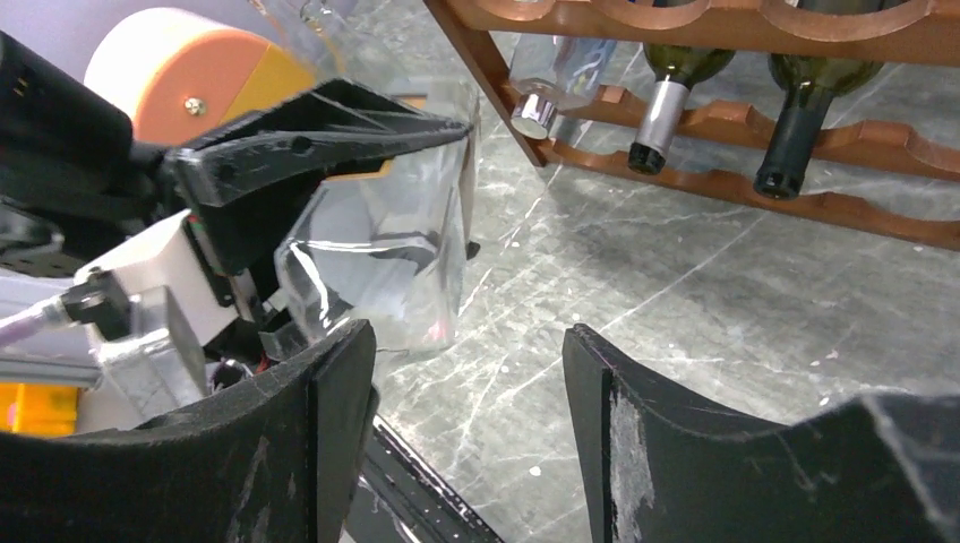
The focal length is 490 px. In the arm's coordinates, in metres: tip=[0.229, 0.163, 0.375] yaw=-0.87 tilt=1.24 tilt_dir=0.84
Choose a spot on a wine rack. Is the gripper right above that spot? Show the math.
Wine rack: pixel (908, 34)
Where the gripper would land: (630, 407)
Gap right in the picture ≈ 0.178 m
Gap up in the picture ≈ 0.153 m
Picture right, in the arm's axes = (cos(yaw), sin(yaw)) = (cos(-0.87), sin(-0.87)) = (0.645, -0.764)
Picture up, in the arm's axes = (-sin(yaw), cos(yaw)) = (0.764, 0.645)
Move = gap right × picture right + gap up × picture up = 0.178 × (0.645, -0.764) + 0.153 × (0.764, 0.645) = (0.232, -0.037) m
Target = tip + move = (0.229, 0.163) + (0.232, -0.037) = (0.461, 0.126) m
Length of the move = √(0.232² + (-0.037)²) = 0.235 m
Lined up (within 0.02 m)? 0.235 ≥ 0.02, so no
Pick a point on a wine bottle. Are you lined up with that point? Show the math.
Wine bottle: pixel (817, 79)
Where the gripper would land: (630, 407)
Gap right in the picture ≈ 0.166 m
Gap up in the picture ≈ 0.201 m
Picture right, in the arm's axes = (cos(yaw), sin(yaw)) = (cos(-0.87), sin(-0.87)) = (0.645, -0.764)
Picture up, in the arm's axes = (-sin(yaw), cos(yaw)) = (0.764, 0.645)
Move = gap right × picture right + gap up × picture up = 0.166 × (0.645, -0.764) + 0.201 × (0.764, 0.645) = (0.261, 0.003) m
Target = tip + move = (0.229, 0.163) + (0.261, 0.003) = (0.490, 0.166) m
Length of the move = √(0.261² + 0.003²) = 0.261 m
Lined up (within 0.02 m)? 0.261 ≥ 0.02, so no
